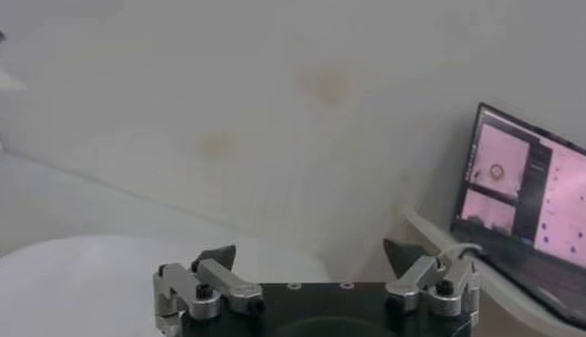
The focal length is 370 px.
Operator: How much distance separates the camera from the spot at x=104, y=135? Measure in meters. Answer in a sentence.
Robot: The spot at x=104, y=135 sits about 0.651 metres away.
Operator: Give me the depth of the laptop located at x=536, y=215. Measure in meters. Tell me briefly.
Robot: Estimated at 0.686 metres.
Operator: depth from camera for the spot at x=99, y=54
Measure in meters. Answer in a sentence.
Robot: Its depth is about 0.633 metres.
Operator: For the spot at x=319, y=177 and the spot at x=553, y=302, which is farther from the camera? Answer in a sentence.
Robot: The spot at x=319, y=177 is the more distant one.
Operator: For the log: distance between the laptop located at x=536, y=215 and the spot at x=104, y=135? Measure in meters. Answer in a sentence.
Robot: They're about 0.815 metres apart.
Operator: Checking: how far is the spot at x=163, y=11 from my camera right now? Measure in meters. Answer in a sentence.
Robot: The depth is 0.631 metres.
